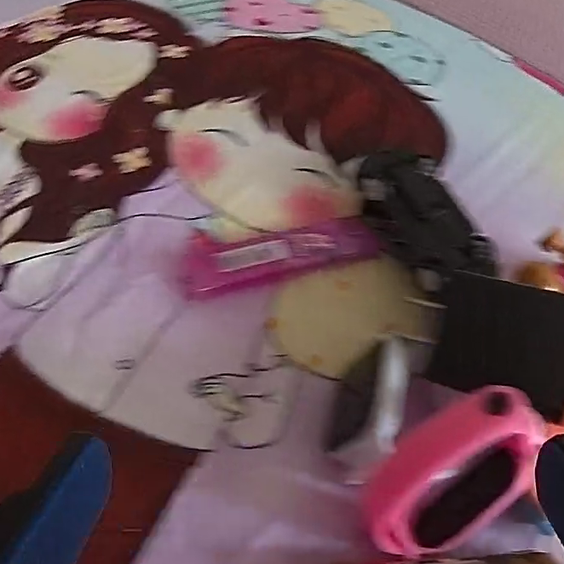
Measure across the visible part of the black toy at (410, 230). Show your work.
True size ~ 3.8 cm
Edges: (384, 250), (454, 198)
Apparent size = sqrt((454 - 384)**2 + (250 - 198)**2) = 87 px
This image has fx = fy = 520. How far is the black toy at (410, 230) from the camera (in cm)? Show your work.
Depth = focal length * true size / apparent size = 520 * 3.8 / 87 = 22.7 cm
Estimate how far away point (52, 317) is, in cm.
17.6
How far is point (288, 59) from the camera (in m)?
0.271
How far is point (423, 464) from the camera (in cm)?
13.5
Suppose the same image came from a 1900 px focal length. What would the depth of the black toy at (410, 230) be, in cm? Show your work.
Depth = focal length * true size / apparent size = 1900 * 3.8 / 87 = 83.0 cm
